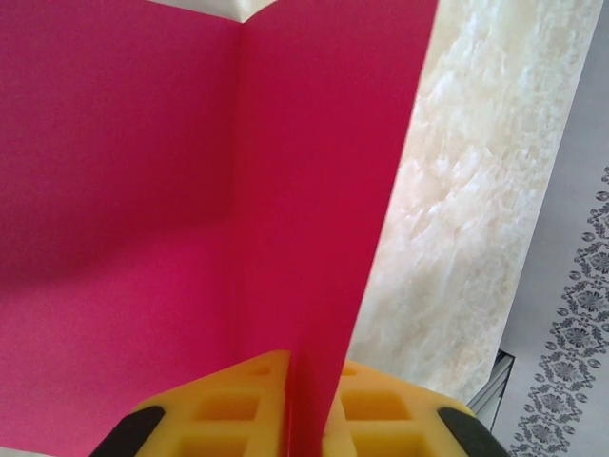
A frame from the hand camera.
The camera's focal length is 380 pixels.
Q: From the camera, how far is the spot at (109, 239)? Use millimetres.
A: Close to 112 millimetres.
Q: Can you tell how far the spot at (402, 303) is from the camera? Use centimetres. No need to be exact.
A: About 26 centimetres from the camera.
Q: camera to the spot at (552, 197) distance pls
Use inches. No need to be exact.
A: The depth is 21 inches.
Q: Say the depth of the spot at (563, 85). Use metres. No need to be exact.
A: Depth: 0.38 metres.
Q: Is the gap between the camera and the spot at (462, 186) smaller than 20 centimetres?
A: No
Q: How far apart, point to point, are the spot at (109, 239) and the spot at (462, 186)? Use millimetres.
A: Roughly 244 millimetres in a straight line.
